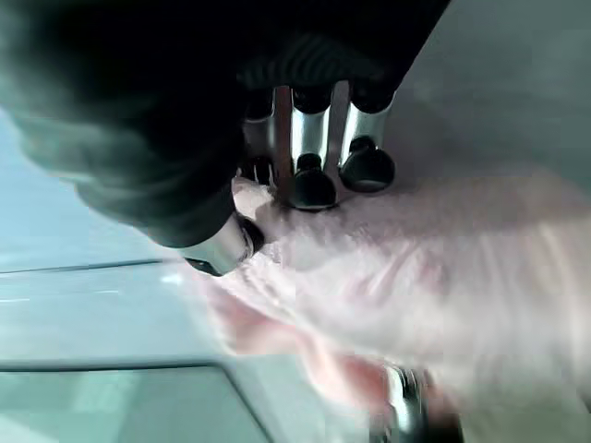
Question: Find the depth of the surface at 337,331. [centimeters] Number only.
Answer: 18.7

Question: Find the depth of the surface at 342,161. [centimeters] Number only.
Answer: 15.2

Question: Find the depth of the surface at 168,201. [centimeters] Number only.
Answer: 6.7

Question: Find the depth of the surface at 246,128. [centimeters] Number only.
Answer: 13.6

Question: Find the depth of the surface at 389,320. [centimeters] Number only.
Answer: 17.5

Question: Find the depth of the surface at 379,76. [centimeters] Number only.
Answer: 10.4

